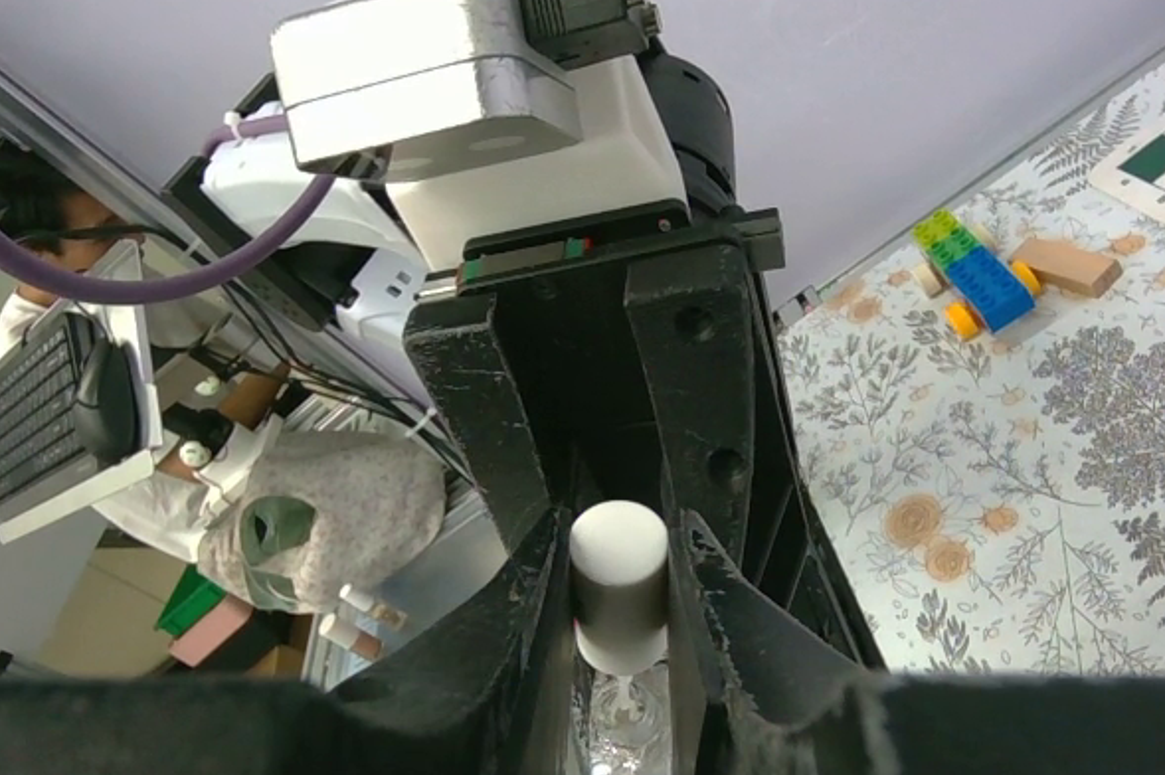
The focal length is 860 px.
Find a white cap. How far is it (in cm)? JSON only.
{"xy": [620, 536], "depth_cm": 13.0}
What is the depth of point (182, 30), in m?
0.647
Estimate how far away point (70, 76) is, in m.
0.657
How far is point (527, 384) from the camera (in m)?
0.181
